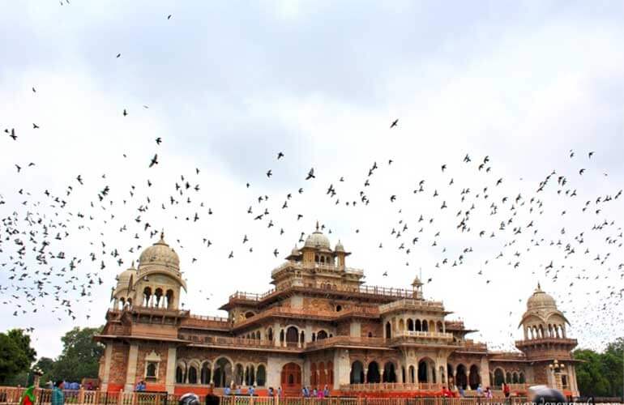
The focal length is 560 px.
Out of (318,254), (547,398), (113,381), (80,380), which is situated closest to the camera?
(547,398)

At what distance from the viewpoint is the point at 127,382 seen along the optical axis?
36562 millimetres

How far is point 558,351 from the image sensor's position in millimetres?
50969

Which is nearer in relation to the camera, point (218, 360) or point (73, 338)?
point (218, 360)

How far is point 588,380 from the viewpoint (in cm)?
6053

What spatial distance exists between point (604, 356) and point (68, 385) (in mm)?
61189

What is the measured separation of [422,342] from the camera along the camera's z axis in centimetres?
4162

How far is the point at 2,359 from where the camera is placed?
45.0m

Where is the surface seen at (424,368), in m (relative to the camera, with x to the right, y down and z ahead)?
(8.97, 13.24, 44.62)

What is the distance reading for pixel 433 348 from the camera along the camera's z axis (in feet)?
137

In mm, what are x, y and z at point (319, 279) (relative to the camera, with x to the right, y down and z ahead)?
(711, 7145, 51562)

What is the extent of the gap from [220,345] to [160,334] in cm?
533

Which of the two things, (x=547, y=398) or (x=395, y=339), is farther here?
(x=395, y=339)

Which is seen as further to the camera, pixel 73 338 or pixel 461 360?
pixel 73 338

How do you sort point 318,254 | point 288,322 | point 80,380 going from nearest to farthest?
point 288,322 < point 318,254 < point 80,380

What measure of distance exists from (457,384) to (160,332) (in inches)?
995

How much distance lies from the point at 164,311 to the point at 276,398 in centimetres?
1511

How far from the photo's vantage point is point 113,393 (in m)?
25.7

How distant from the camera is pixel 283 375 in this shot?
44500 millimetres

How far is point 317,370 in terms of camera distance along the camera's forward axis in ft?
143

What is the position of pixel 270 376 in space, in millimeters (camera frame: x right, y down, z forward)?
(-3255, 13557, 43562)

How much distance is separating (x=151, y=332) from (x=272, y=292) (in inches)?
571

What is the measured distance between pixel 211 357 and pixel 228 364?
1.88 metres
